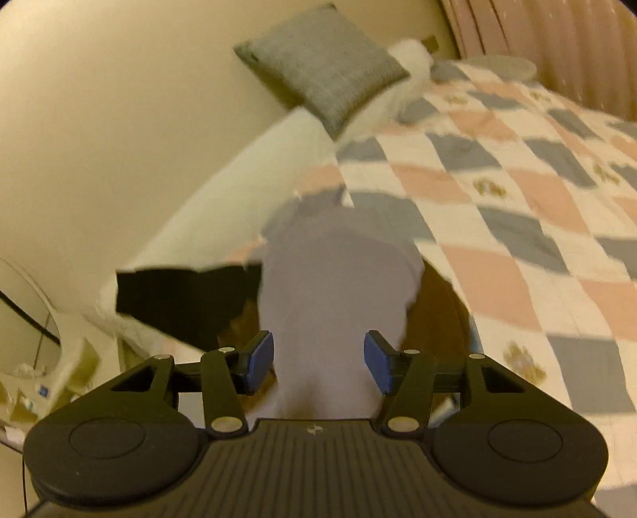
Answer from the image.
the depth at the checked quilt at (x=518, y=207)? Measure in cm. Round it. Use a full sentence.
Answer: The camera is separated from the checked quilt at (x=518, y=207) by 50 cm.
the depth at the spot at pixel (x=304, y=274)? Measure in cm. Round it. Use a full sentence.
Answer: The camera is separated from the spot at pixel (x=304, y=274) by 33 cm.
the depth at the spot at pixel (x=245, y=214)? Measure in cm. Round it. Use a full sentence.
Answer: The camera is separated from the spot at pixel (x=245, y=214) by 74 cm.
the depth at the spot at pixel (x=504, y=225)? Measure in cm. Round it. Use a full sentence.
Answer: The camera is separated from the spot at pixel (x=504, y=225) by 50 cm.
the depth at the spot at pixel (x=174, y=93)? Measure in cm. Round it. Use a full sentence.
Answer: The camera is separated from the spot at pixel (x=174, y=93) by 68 cm.
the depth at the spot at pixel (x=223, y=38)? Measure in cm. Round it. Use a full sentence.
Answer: The camera is separated from the spot at pixel (x=223, y=38) by 68 cm.
